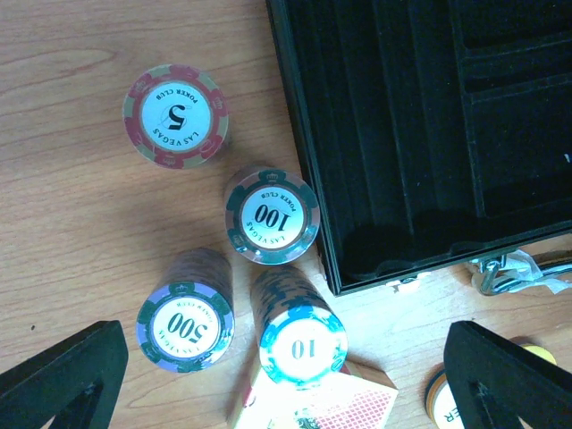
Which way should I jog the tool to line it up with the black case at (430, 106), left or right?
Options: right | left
right
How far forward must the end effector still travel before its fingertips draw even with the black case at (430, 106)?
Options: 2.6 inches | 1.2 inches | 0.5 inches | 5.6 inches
5.6 inches
